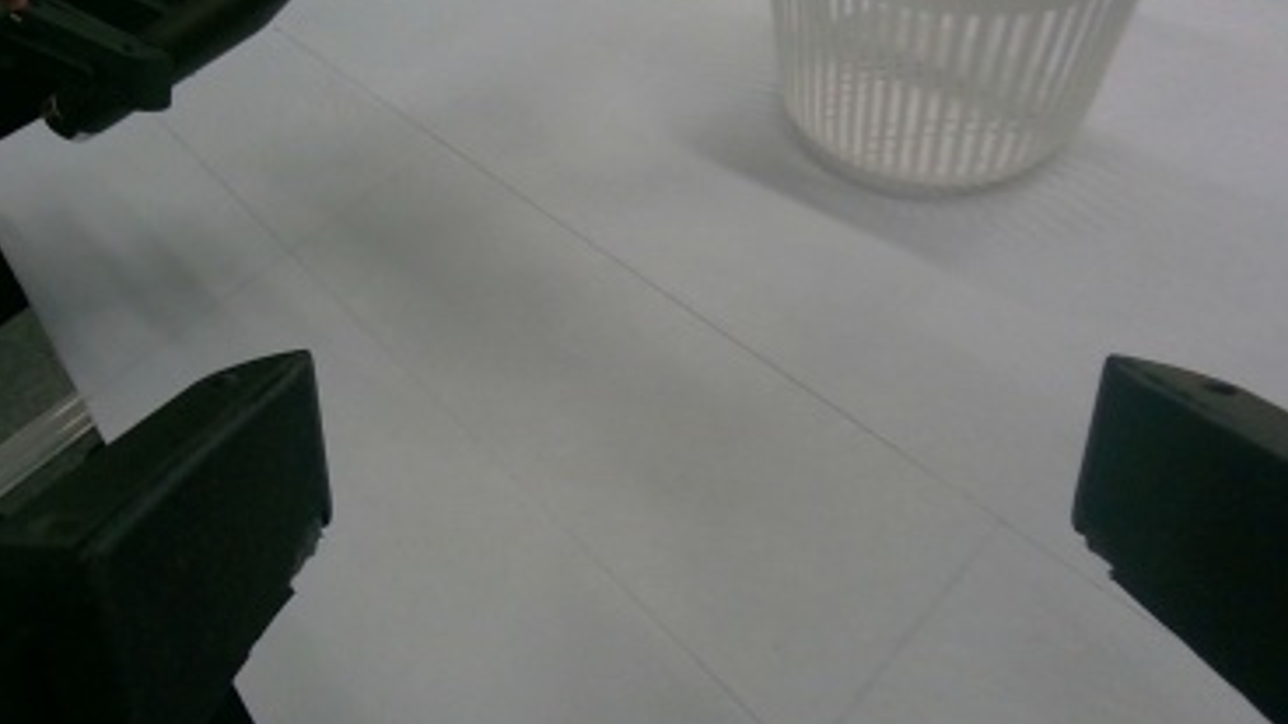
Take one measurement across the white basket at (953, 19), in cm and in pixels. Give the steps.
Actual size: about 11.7 cm
Edge pixels: (778, 55), (1111, 55)
Size in the image = 1111 - 778 = 333 px
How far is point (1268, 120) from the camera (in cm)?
29.4
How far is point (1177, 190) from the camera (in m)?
0.28
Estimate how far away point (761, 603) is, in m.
0.23
